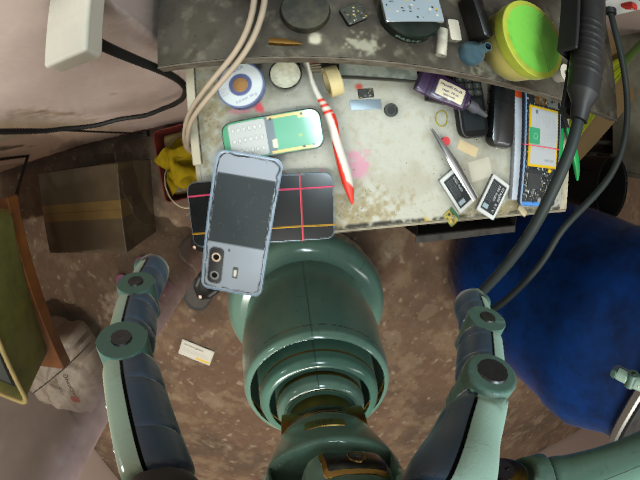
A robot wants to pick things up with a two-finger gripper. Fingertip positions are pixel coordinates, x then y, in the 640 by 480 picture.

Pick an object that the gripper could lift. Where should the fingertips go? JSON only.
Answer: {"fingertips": [[315, 89], [346, 79]]}

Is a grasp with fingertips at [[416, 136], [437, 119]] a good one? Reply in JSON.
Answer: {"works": false, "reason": "off_balance"}

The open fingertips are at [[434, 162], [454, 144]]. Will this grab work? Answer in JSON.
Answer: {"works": true}

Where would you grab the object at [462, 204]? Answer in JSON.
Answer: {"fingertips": [[431, 194], [466, 157]]}

